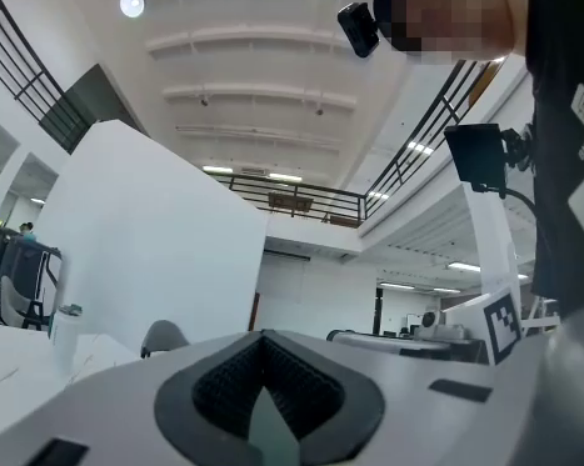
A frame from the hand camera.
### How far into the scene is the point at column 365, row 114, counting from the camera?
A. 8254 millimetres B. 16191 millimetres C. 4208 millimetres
C

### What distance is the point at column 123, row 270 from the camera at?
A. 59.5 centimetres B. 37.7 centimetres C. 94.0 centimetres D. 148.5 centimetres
D

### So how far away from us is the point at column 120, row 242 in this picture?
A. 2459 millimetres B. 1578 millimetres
B

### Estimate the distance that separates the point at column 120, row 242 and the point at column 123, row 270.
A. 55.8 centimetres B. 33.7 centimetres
B

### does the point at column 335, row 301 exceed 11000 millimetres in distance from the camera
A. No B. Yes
A

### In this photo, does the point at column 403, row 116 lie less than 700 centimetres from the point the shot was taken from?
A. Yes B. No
A

